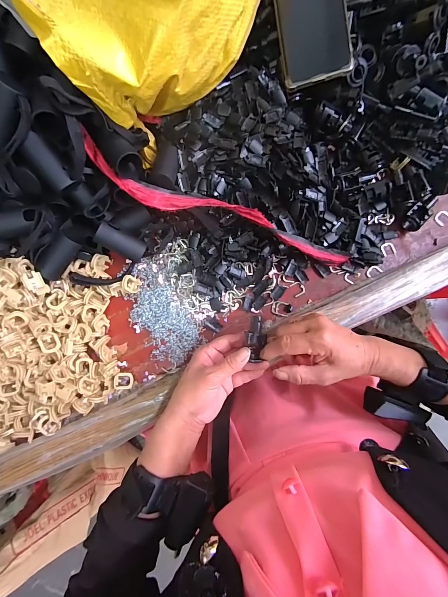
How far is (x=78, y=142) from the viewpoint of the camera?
26.3cm

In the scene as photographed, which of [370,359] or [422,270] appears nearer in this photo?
[370,359]

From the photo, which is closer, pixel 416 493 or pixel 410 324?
pixel 416 493

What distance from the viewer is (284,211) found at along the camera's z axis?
0.347m

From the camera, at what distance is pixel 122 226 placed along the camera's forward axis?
1.179 feet

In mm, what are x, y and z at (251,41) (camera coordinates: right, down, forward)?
(37, -346, 367)

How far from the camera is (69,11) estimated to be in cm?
22.2

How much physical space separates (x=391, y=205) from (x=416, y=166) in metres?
0.058

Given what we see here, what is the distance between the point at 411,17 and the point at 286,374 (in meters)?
0.429

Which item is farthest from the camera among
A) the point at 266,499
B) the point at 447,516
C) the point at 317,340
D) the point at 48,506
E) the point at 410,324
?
the point at 48,506

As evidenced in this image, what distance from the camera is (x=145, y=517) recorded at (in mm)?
273

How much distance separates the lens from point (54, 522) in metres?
0.688

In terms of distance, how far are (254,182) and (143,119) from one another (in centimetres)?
17.3

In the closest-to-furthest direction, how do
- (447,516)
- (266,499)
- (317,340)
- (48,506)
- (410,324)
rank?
(447,516)
(266,499)
(317,340)
(410,324)
(48,506)

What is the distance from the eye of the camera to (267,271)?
0.372 m

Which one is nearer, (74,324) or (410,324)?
(74,324)

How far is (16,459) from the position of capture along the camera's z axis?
35.5 centimetres

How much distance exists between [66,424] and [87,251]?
0.771ft

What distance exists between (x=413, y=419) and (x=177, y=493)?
0.283 meters

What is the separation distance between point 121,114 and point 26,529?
912 mm

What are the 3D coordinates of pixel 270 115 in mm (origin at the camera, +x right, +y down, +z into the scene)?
(57, -226, 335)

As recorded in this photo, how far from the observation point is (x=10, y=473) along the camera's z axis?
0.352 meters

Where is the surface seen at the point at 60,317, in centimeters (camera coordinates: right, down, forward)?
(-21.5, 2.4, 35.8)
